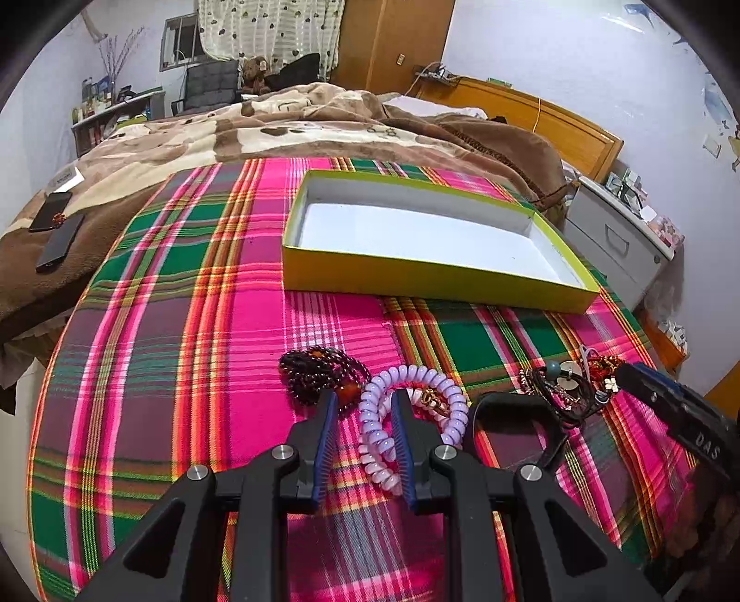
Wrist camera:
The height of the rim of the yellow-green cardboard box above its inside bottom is 3.1 cm.
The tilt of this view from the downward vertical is 46 deg.
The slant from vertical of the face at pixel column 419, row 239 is 89 deg.
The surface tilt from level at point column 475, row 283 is 86 deg.
